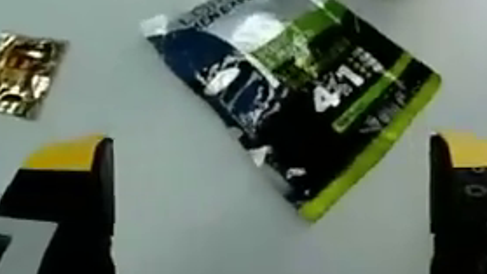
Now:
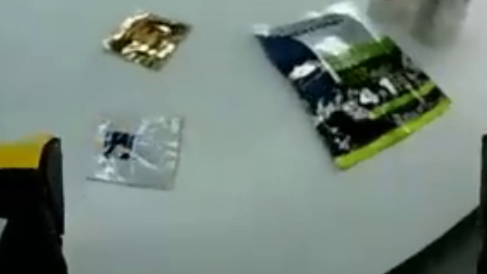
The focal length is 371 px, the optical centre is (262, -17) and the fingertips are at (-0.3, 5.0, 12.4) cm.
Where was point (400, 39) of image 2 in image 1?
out of view
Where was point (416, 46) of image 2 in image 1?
[372, 1]
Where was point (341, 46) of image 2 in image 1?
[271, 25]
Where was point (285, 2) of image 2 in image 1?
out of view
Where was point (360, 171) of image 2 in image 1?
[332, 217]
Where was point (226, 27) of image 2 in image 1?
[111, 33]
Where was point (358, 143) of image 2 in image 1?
[326, 177]
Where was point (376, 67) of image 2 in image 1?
[326, 49]
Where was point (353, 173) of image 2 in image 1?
[323, 222]
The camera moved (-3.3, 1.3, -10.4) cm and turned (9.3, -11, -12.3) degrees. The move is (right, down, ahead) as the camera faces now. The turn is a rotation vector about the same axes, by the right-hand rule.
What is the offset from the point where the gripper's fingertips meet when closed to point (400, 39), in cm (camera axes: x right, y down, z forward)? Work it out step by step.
Same point in image 1: out of view, so can't triangulate
Depth by eye ~ 34.3 cm
Right of the camera ~ 13.5 cm
Down from the camera ~ 5.4 cm
Offset = (right, down, depth) - fingertips = (13.5, 5.4, 34.3) - (-0.3, 5.0, 12.4) = (13.8, 0.4, 21.9) cm
Between the fingers? no
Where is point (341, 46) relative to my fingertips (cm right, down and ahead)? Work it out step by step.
Same point in image 1: (271, 25)
Lens distortion: small
Corrected for the turn = (271, 25) rotated by (-9.3, 11, 12.3) degrees = (328, 98)
Disparity in y = 98 - 46 = 52 px
Pixels from centre = 98 - (-17) = 115 px
Depth = (focal length * move down - pixels from centre * move ahead) / disparity = (371 * 1.3 - 115 * (-10.4)) / 52 = (482.3 - (-1196)) / 52 = 1678.3 / 52 = 32.3 cm
Right of the camera ~ 7.0 cm
Down from the camera ~ 5.6 cm
Offset = (right, down, depth) - fingertips = (7.0, 5.6, 32.3) - (-0.3, 5.0, 12.4) = (7.3, 0.6, 19.9) cm
Between the fingers? no
